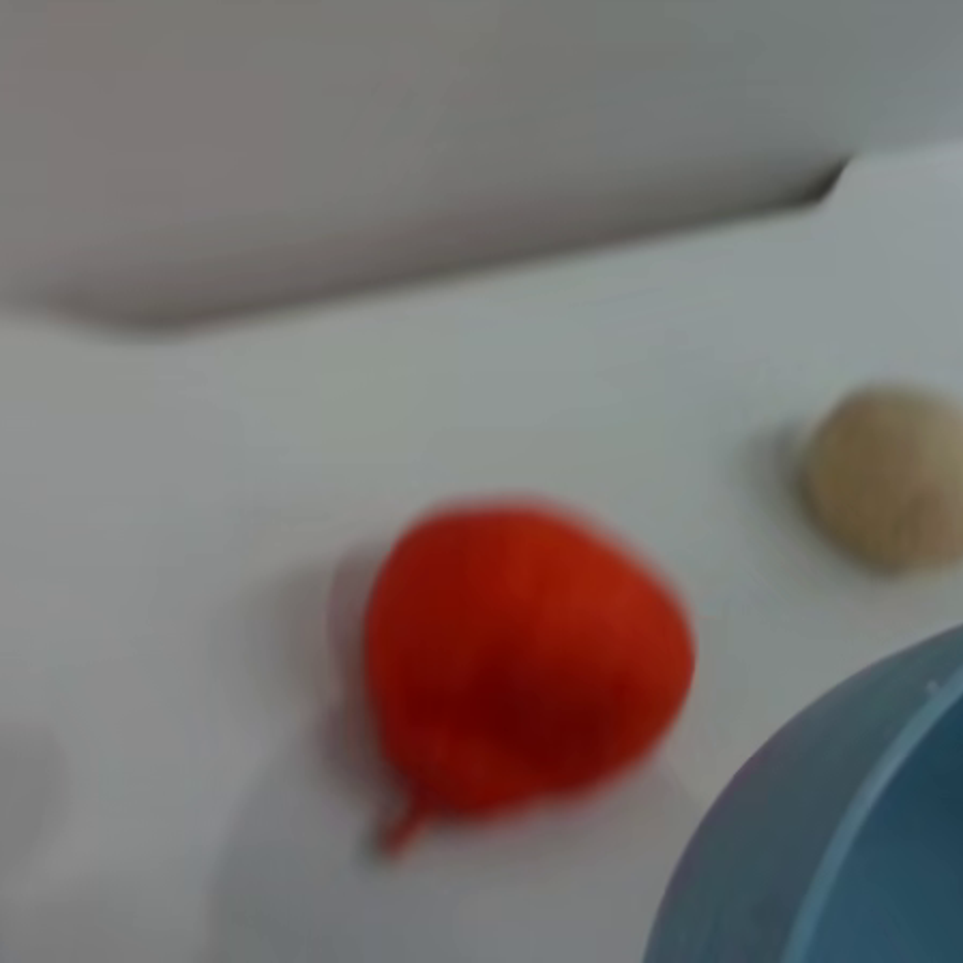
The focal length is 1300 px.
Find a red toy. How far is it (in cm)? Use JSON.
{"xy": [528, 653], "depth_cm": 31.0}
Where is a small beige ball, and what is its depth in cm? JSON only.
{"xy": [901, 468], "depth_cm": 40.5}
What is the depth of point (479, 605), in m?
0.312
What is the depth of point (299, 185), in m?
0.424
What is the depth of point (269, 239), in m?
0.441
